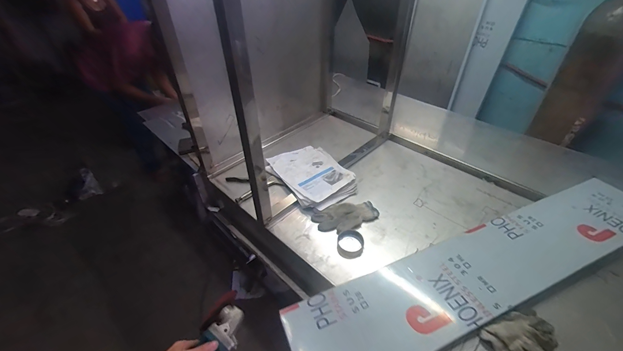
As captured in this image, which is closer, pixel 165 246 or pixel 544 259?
pixel 544 259

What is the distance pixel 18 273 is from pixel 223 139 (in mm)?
1505

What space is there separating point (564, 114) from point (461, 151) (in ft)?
1.55

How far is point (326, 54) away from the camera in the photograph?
1302 millimetres

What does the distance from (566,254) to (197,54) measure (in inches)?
49.51

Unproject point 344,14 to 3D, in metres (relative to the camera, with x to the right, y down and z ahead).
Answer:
(0.245, -1.202, 2.087)

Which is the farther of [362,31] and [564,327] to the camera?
[362,31]

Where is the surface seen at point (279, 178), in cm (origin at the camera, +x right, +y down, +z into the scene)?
(-12.4, 1.2, 106.6)

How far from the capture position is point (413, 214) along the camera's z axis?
3.091ft

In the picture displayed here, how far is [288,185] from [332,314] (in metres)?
0.47

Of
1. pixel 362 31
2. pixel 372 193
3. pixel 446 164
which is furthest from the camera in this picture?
pixel 362 31

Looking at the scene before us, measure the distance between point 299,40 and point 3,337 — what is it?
81.32 inches

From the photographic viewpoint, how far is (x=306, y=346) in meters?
0.61

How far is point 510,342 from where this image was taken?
61.2cm

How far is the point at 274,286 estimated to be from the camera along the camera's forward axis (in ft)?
5.34

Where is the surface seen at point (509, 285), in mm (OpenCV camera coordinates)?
(498, 276, 703)

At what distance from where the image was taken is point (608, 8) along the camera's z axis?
3.787ft

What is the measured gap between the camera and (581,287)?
72.7 cm

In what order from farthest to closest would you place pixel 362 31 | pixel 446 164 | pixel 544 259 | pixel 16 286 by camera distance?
pixel 362 31, pixel 16 286, pixel 446 164, pixel 544 259

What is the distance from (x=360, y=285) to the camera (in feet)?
2.36

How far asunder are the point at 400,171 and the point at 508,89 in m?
1.20

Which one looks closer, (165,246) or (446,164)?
(446,164)

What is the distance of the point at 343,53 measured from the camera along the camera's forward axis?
2.08 m
